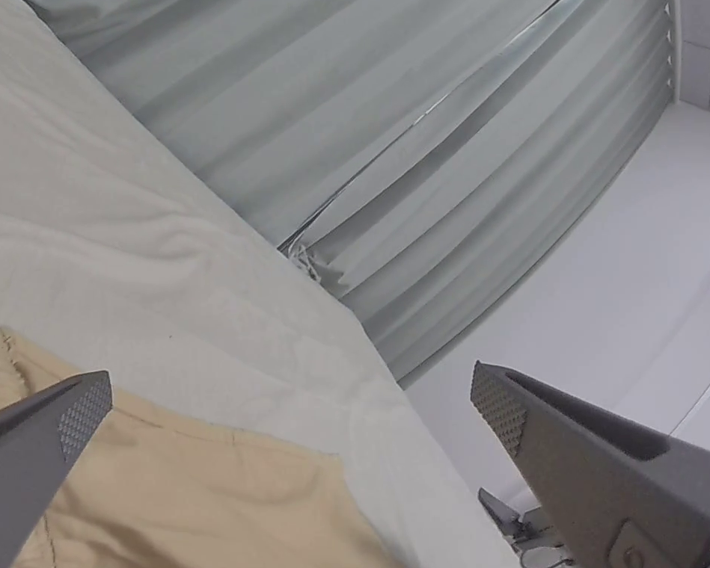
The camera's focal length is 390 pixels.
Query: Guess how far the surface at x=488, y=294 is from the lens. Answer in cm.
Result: The surface at x=488, y=294 sits 212.5 centimetres from the camera.
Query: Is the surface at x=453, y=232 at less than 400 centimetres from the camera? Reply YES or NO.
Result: YES
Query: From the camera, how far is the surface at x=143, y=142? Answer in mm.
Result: Looking through the camera, the surface at x=143, y=142 is about 735 millimetres away.
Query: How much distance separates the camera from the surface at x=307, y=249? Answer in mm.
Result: From where the picture was taken, the surface at x=307, y=249 is about 1427 millimetres away.
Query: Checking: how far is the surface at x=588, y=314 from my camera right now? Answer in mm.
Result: The surface at x=588, y=314 is at a depth of 2091 millimetres.
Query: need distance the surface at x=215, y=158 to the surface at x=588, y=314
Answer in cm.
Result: The distance from the surface at x=215, y=158 to the surface at x=588, y=314 is 208.4 centimetres.
